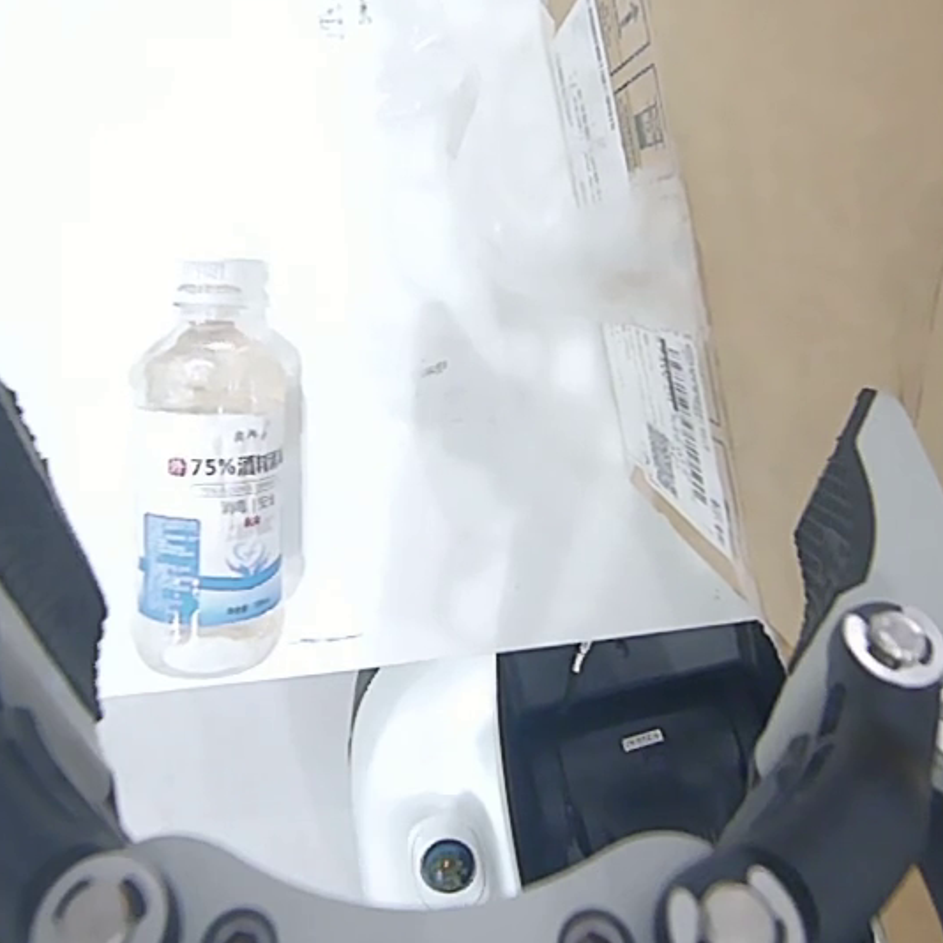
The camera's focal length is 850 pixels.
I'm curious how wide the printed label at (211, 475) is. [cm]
5.7 cm.
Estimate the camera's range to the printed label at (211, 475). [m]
0.348 m.
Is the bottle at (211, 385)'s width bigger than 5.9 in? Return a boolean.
False
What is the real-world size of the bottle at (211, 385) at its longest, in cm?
17.6 cm.
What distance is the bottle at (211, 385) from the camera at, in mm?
350 mm.
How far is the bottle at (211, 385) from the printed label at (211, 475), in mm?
37 mm.
